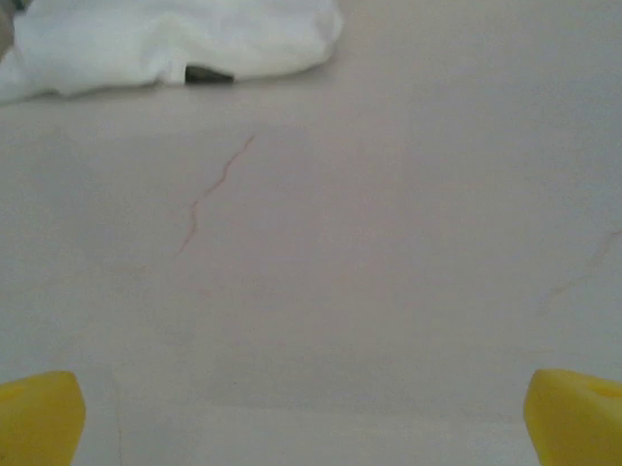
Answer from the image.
**Along the direction of approach, how far does the t-shirt at (171, 25) lie ahead of the tips? Tell me briefly.**
Roughly 10.1 in.

**Gripper-frame vertical error to the t-shirt at (171, 25)? Tell me briefly.**
Estimate: 2.6 in up.

**In the left-right direction, how far is the t-shirt at (171, 25) from the fingers? Tell me briefly.**
Around 3.4 in left.

